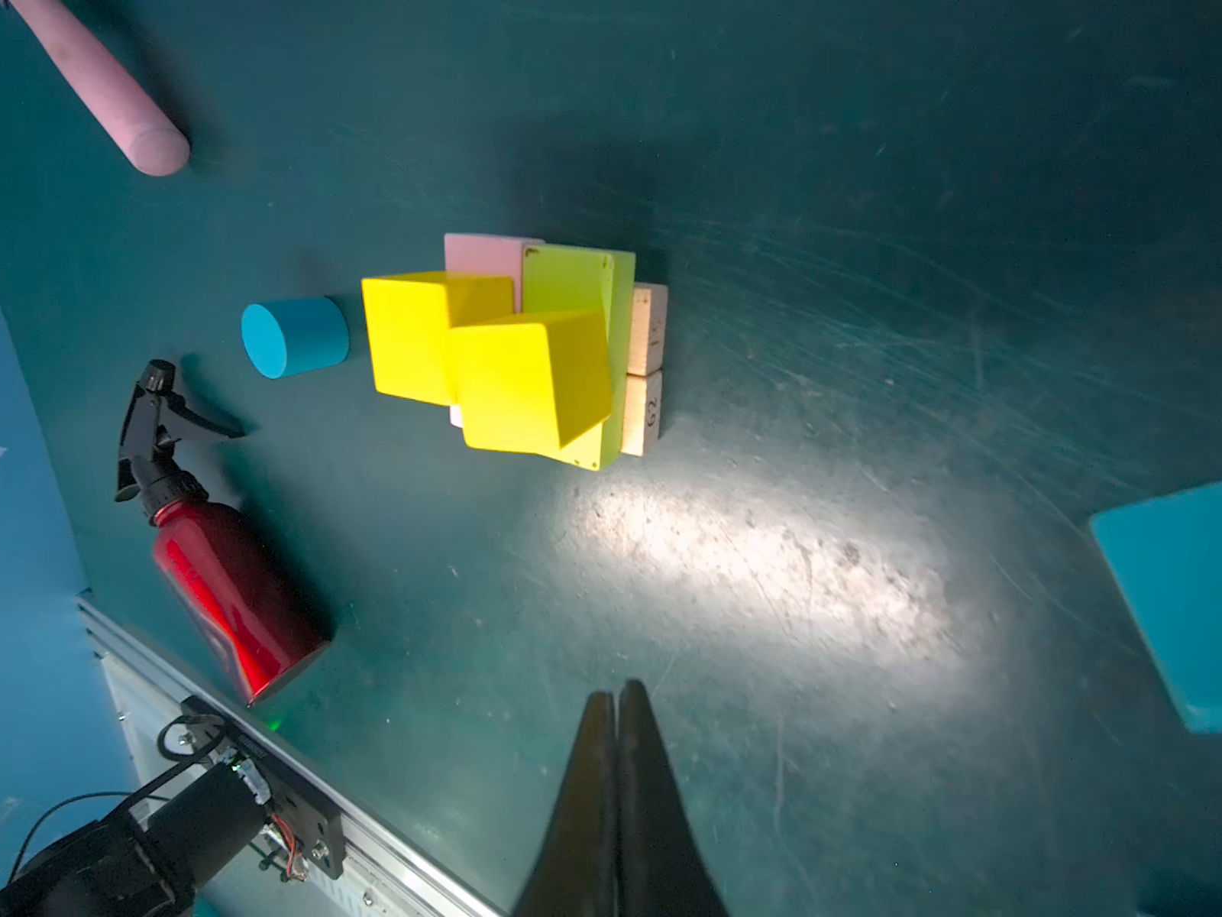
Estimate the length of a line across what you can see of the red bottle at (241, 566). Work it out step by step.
Physical size: about 18.4 cm
Opposite edges: (133, 394), (304, 666)
Size in the image = sqrt((304 - 133)^2 + (666 - 394)^2) = 321 px
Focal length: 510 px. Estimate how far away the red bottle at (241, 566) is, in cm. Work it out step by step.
Distance = focal length * physical size / size in the image = 510 * 18.4 / 321 = 29.2 cm
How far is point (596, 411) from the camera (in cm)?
14.2
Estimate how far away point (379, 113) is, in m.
0.20
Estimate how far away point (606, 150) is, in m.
0.16
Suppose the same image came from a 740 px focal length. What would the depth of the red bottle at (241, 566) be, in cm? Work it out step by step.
Distance = focal length * physical size / size in the image = 740 * 18.4 / 321 = 42.4 cm
